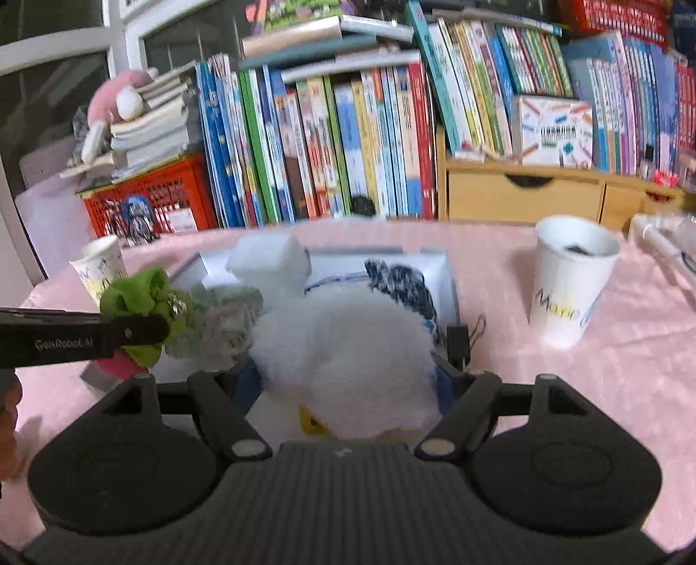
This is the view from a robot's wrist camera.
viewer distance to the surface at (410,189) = 47.7 centimeters
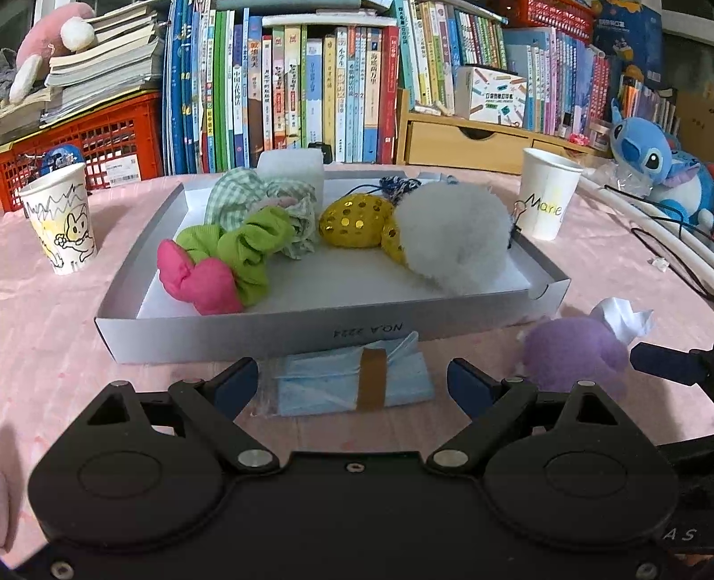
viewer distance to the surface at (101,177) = 38.6 centimeters
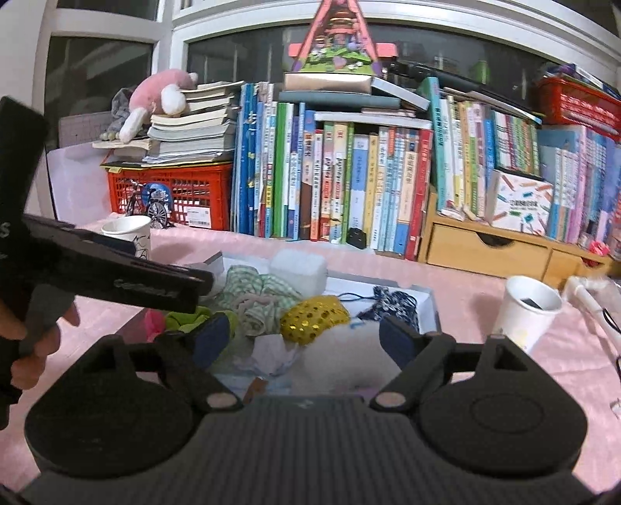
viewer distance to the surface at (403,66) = 45.3 centimeters
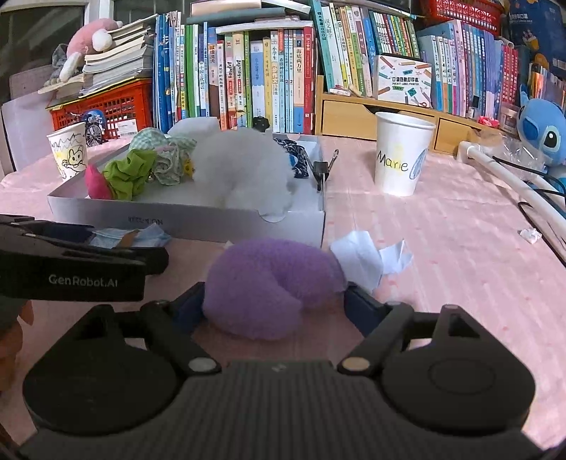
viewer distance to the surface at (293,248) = 13.5 centimeters
